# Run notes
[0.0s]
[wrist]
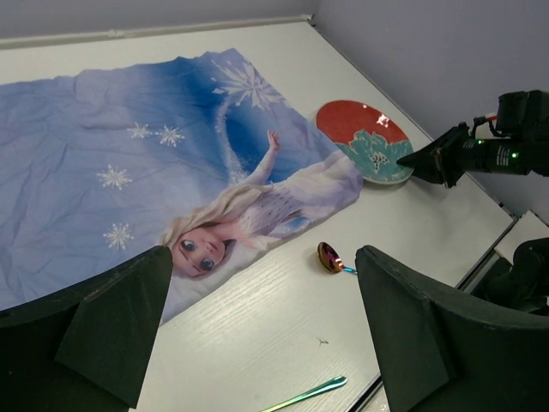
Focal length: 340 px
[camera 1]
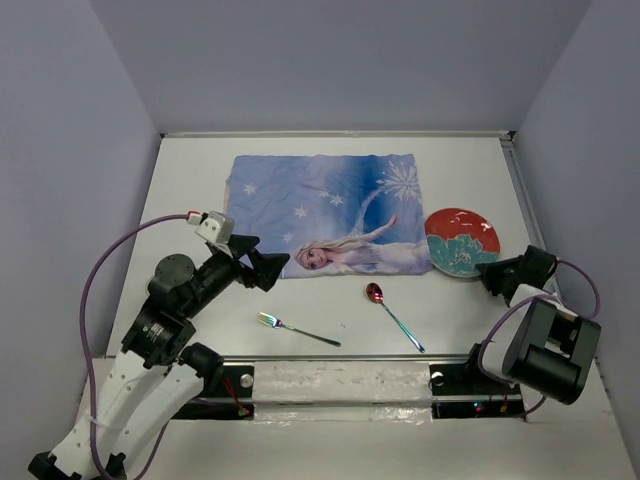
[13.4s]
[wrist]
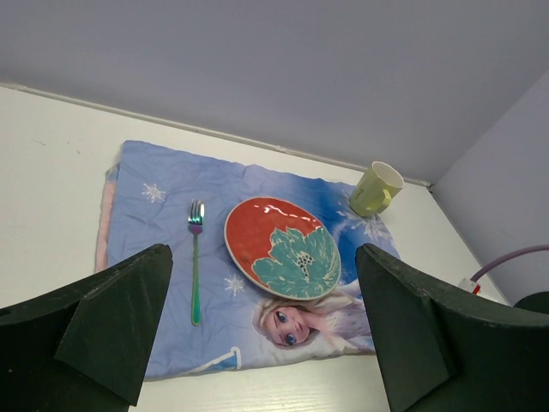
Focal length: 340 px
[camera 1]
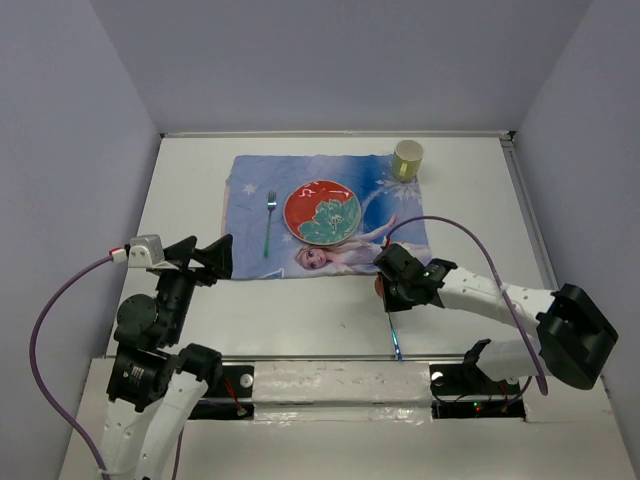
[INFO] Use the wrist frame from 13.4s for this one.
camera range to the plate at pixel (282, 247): 0.581 m
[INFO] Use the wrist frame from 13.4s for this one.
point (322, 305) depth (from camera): 0.535 m
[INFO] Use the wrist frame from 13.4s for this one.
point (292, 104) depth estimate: 0.762 m
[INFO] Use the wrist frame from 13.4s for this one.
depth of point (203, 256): 0.504 m
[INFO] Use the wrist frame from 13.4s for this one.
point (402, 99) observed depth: 0.809 m
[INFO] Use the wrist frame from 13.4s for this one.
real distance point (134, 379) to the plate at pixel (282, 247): 0.473 m
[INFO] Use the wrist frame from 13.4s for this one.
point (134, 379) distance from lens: 0.111 m
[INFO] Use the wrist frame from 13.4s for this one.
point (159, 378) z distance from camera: 0.373 m
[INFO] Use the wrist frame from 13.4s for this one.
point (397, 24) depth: 0.669 m
